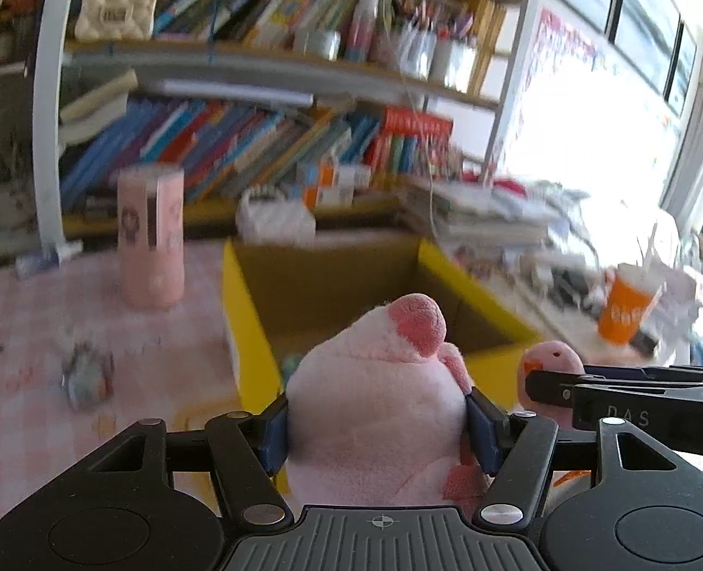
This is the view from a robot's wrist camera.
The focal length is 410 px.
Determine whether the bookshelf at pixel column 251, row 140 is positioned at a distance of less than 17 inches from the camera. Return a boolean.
False

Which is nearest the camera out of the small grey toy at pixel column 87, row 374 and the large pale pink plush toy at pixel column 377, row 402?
The large pale pink plush toy.

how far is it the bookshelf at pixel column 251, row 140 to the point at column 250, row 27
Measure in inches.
About 8.5 inches.

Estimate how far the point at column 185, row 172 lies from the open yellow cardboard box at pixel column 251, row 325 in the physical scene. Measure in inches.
About 19.7 inches.

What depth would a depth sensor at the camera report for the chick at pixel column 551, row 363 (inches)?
About 8.4 inches.

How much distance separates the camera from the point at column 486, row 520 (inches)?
About 2.2 inches.

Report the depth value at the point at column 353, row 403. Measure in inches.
About 4.5 inches.

